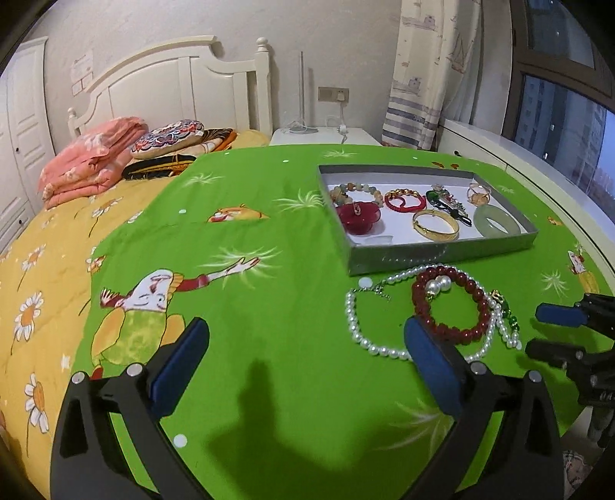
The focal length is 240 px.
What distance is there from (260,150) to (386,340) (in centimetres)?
43.9

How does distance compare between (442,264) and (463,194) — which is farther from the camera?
(463,194)

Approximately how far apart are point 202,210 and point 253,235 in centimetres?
9.6

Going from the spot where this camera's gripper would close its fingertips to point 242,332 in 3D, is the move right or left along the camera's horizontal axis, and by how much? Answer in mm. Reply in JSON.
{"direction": "left", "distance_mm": 47}

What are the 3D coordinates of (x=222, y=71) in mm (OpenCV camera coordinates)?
(-455, -983, 944)

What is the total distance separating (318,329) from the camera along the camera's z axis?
0.166m

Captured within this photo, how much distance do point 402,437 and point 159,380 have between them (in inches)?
5.36

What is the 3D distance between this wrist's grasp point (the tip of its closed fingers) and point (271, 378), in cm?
5.3

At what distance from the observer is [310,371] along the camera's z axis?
143 mm

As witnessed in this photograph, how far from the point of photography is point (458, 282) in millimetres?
190

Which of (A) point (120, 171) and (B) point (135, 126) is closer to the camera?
(A) point (120, 171)

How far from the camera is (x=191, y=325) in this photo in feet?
0.328

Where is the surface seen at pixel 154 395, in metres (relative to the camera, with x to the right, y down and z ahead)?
(-0.052, 0.048, 0.057)

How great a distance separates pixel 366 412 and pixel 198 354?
0.342ft

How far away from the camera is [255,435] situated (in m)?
0.109

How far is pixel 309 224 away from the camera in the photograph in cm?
25.9

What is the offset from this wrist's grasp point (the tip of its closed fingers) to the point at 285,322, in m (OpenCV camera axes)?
(-0.016, 0.016, 0.040)

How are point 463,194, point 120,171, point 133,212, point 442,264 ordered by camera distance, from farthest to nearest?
point 120,171 > point 133,212 > point 463,194 > point 442,264

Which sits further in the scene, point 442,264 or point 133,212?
point 133,212

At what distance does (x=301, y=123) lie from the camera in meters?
1.194

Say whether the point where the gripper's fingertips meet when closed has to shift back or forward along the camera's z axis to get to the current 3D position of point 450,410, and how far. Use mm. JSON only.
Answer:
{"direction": "back", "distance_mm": 73}

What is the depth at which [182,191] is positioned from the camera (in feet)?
1.073

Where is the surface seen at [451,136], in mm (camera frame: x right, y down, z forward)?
(566, -457, 720)

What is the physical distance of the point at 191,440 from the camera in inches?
3.94

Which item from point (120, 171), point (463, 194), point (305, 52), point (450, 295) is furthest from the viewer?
point (305, 52)

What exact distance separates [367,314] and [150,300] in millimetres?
189

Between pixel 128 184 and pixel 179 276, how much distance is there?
98.1 centimetres
